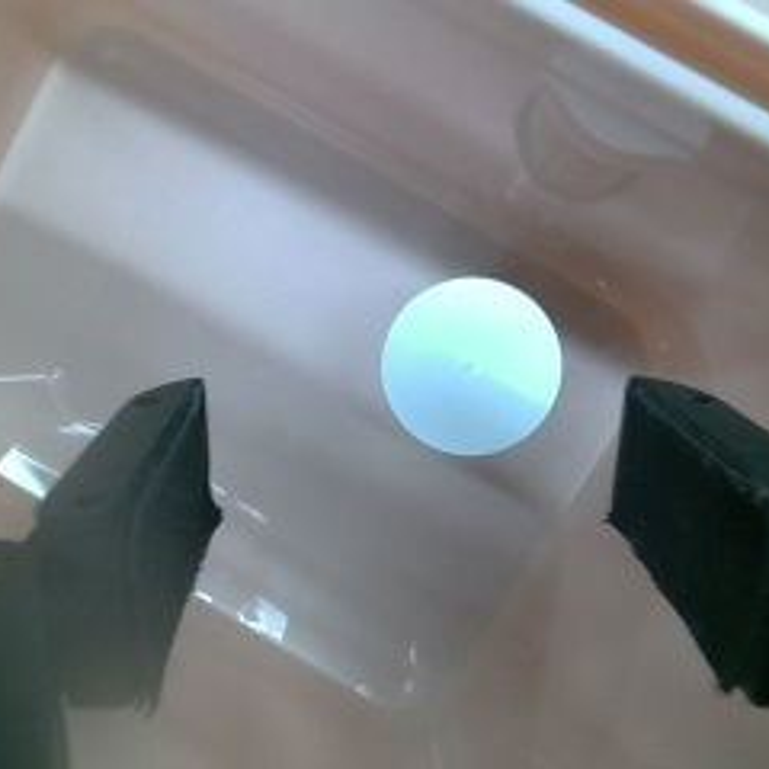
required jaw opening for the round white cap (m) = 0.039
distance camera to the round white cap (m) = 0.155
